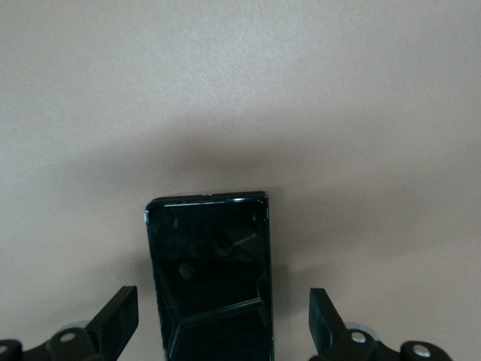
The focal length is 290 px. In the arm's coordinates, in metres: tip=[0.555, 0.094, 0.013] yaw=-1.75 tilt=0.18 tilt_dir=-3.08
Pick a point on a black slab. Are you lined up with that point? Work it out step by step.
Black slab: at (211, 274)
Where the gripper would land: (224, 290)
Error right in the image: about -0.007 m
Error up in the image: about 0.010 m
Image right, in the arm's axes = (cos(yaw), sin(yaw)) = (cos(-1.75), sin(-1.75)) = (-0.178, -0.984)
Image up, in the arm's axes = (-sin(yaw), cos(yaw)) = (0.984, -0.178)
Move = error right * image right + error up * image up = -0.007 * (-0.178, -0.984) + 0.010 * (0.984, -0.178) = (0.011, 0.005) m
New position = tip + move = (0.555, 0.094) + (0.011, 0.005) = (0.566, 0.099) m
Distance to move = sqrt(0.011^2 + 0.005^2) = 0.012 m
Lined up (within 0.02 m)? 0.012 < 0.02, so yes
